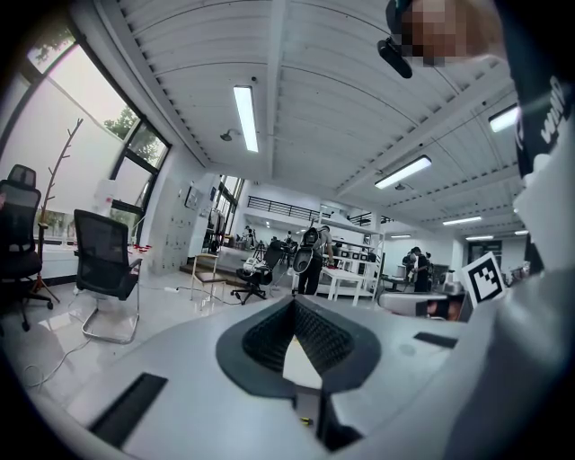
Operator: Tell me the distance from the viewpoint to the spot at pixel (216, 241). Give it in m. Roughly is fine. Leave out the unit.
Robot: 4.4
Operator: which one closer to camera, the spot at pixel (231, 227) or the spot at pixel (187, 160)?
Robot: spot at pixel (187, 160)
Operator: How far from the spot at pixel (216, 241) is the spot at pixel (399, 201), in m? Roughly is fine. Leave out the unit.
Robot: 6.0
Operator: which is nearer, the spot at pixel (240, 241) or the spot at pixel (179, 166)
Robot: spot at pixel (179, 166)
Operator: Along the viewing direction, how far away is the spot at pixel (399, 201), in m? Roughly is fine. Leave out the unit.
Robot: 3.3
